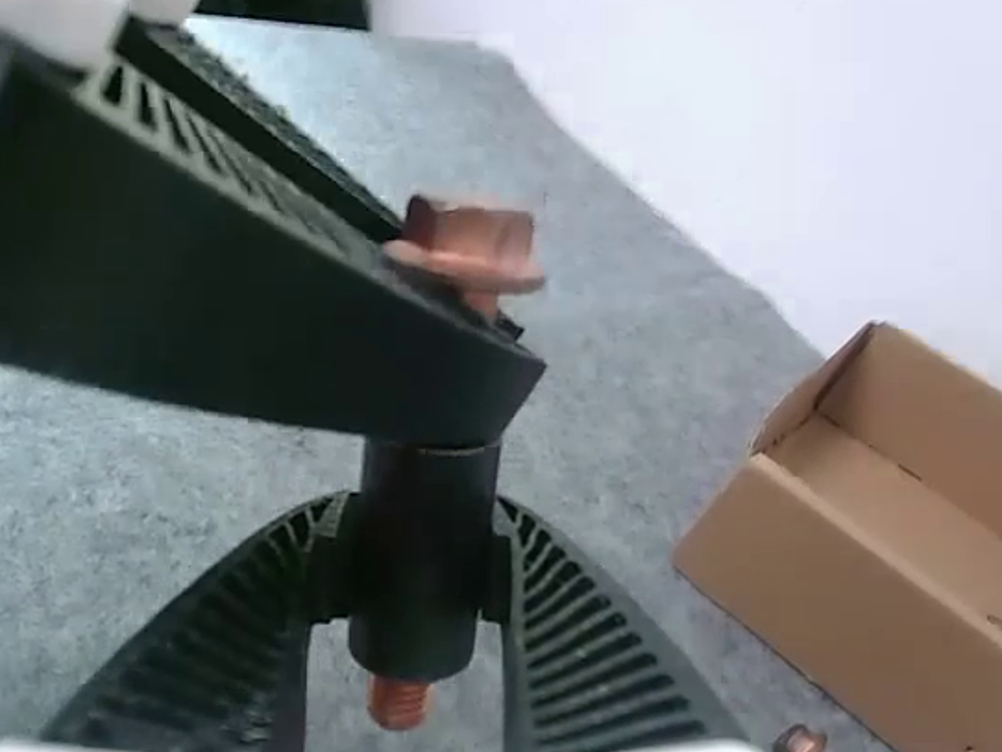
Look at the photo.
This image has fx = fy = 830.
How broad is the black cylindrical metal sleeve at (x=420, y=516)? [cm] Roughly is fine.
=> The black cylindrical metal sleeve at (x=420, y=516) measures 2 centimetres across.
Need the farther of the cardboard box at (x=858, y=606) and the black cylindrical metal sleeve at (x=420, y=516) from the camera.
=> Depth comparison of the cardboard box at (x=858, y=606) and the black cylindrical metal sleeve at (x=420, y=516): the farther is the cardboard box.
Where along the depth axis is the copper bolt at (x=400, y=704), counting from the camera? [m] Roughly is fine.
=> Measured from the camera, the copper bolt at (x=400, y=704) is 0.13 metres away.
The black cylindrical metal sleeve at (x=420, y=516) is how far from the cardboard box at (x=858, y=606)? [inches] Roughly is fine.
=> The Euclidean distance from the cardboard box at (x=858, y=606) to the black cylindrical metal sleeve at (x=420, y=516) measures 10 inches.
